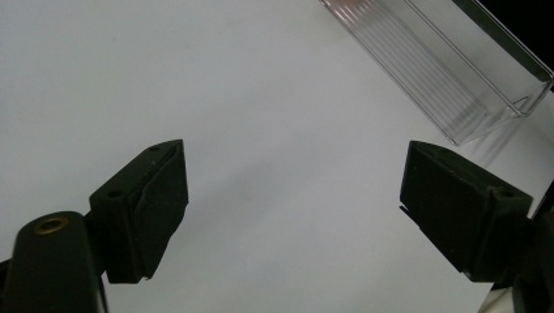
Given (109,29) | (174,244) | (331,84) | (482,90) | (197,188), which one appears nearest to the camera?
(174,244)

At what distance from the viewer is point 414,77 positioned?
1.147 ft

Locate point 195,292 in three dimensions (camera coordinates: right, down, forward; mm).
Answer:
(-57, 94, 195)

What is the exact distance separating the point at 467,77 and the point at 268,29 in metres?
0.28

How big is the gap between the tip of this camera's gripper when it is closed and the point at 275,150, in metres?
0.14

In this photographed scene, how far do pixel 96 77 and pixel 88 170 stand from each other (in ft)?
0.27

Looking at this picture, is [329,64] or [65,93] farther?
[329,64]

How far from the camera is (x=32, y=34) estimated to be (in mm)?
234

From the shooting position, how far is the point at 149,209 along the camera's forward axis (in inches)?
3.01

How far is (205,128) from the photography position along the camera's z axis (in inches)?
9.68

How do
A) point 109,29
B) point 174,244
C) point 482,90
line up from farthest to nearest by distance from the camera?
point 482,90
point 109,29
point 174,244

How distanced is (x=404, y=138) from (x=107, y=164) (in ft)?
0.93

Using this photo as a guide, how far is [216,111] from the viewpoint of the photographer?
25.5 centimetres

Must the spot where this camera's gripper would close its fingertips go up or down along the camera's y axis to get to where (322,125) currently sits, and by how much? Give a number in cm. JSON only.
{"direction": "up", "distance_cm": 3.3}

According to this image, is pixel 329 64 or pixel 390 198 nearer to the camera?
pixel 390 198

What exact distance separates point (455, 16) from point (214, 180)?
45.4 centimetres

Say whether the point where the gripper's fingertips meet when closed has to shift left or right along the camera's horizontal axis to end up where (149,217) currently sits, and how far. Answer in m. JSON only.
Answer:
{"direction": "left", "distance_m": 0.044}

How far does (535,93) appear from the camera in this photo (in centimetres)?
29.7

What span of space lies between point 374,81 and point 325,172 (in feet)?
0.46

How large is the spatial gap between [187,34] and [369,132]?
20.8 centimetres

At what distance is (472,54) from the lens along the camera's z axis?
0.41 m

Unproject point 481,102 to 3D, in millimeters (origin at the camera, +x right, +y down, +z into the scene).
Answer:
(266, -71, 366)

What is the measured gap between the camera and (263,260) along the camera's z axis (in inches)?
8.52

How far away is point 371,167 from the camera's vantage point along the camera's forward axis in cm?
27.9

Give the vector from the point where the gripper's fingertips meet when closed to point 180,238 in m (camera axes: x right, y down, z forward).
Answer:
(-0.080, 0.057, 0.094)

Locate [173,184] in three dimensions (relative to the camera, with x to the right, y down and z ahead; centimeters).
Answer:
(-3.3, 0.9, 9.0)

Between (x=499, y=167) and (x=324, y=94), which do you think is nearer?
(x=324, y=94)
